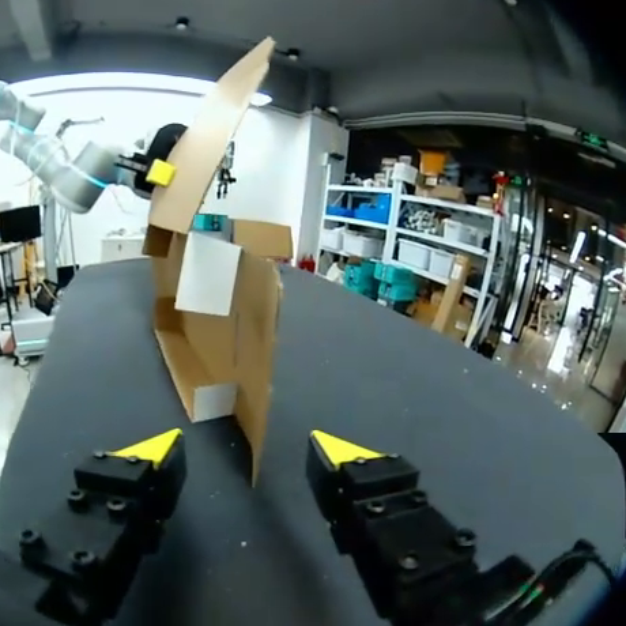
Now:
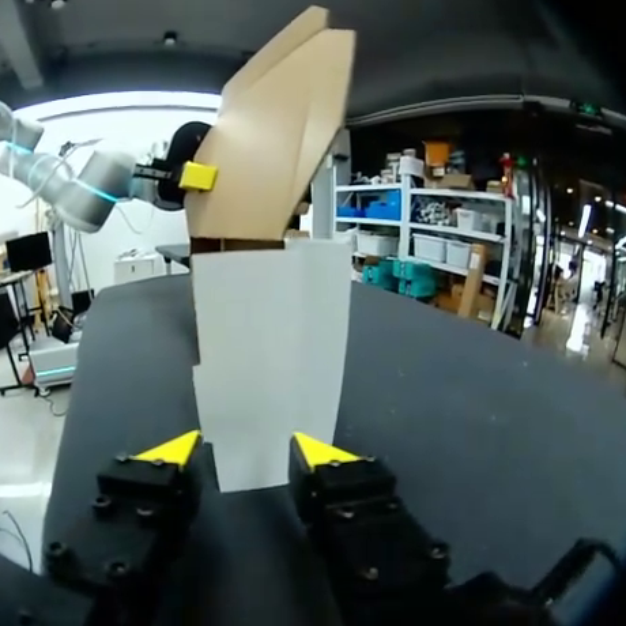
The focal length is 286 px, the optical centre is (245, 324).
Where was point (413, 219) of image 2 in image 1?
[400, 225]
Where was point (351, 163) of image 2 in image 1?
[346, 164]
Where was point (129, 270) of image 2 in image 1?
[116, 248]
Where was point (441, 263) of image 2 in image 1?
[423, 270]
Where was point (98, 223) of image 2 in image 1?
[87, 206]
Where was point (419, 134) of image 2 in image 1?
[419, 142]
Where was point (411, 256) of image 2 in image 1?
[395, 260]
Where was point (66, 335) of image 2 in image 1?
[48, 307]
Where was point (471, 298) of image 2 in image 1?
[449, 307]
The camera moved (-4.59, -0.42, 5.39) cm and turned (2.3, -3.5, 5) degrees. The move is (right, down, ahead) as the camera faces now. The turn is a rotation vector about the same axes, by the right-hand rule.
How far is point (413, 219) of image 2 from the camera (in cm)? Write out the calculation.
In image 1: (400, 225)
Lens distortion: too large to triangulate
Depth by eye ≈ 242.4 cm
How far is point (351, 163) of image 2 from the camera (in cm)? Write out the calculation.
In image 1: (346, 164)
Lens distortion: too large to triangulate
Depth by eye ≈ 344.0 cm
